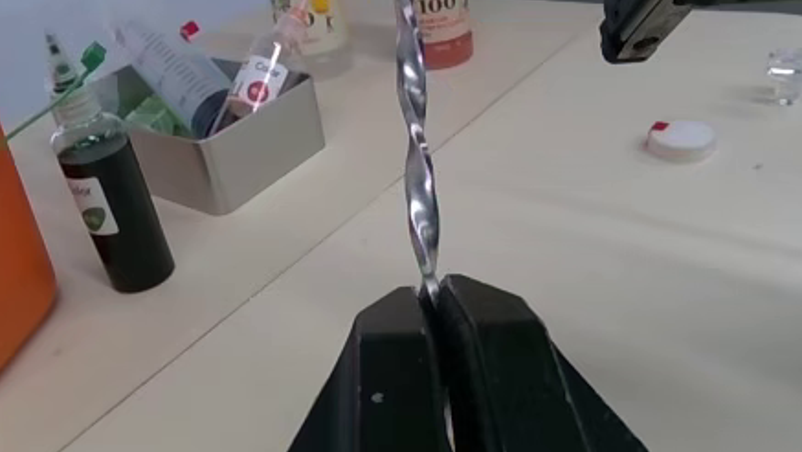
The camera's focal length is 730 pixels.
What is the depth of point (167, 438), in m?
0.321
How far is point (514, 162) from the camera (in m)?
0.464
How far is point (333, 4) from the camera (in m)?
0.597
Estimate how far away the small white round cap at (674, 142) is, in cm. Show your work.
Actual size ≈ 3.9 cm
Edge pixels: (645, 142), (714, 142)
Size in pixels = 714 - 645 = 69 px
Depth = focal length * actual size / size in pixels = 730 * 3.9 / 69 = 41.3 cm
